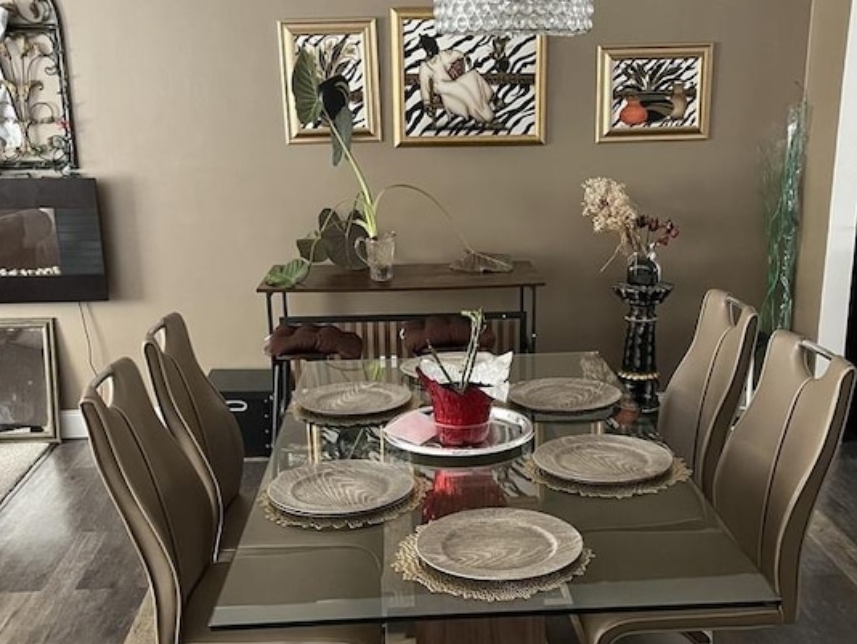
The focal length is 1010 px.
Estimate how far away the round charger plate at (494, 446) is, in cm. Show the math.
Edges: (383, 438), (534, 435)
Actual span ≈ 38.0 cm
Apparent span = √((534 - 383)² + (438 - 435)²) = 151 px
Distance = focal length · actual span / apparent span = 1010 · 38.0 / 151 = 254.2 cm
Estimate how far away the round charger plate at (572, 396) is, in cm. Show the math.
Edges: (508, 396), (621, 396)
Actual span ≈ 32.1 cm
Apparent span = 621 - 508 = 113 px
Distance = focal length · actual span / apparent span = 1010 · 32.1 / 113 = 286.9 cm
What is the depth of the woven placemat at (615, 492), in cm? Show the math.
Edges: (521, 472), (689, 473)
Actual span ≈ 37.7 cm
Apparent span = √((689 - 521)² + (473 - 472)²) = 168 px
Distance = focal length · actual span / apparent span = 1010 · 37.7 / 168 = 226.6 cm
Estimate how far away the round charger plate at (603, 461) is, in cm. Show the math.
Edges: (532, 460), (674, 460)
Actual span ≈ 33.4 cm
Apparent span = 674 - 532 = 142 px
Distance = focal length · actual span / apparent span = 1010 · 33.4 / 142 = 237.6 cm
